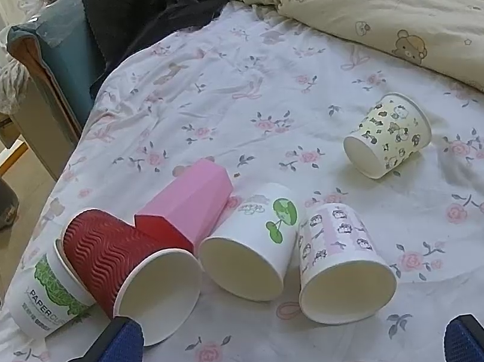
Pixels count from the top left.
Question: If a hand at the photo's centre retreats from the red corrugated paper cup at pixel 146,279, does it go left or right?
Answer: Right.

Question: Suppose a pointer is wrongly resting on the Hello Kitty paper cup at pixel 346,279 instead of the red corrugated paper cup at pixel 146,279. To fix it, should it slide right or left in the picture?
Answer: Left.

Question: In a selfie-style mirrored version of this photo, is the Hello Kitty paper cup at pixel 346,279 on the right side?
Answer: No.

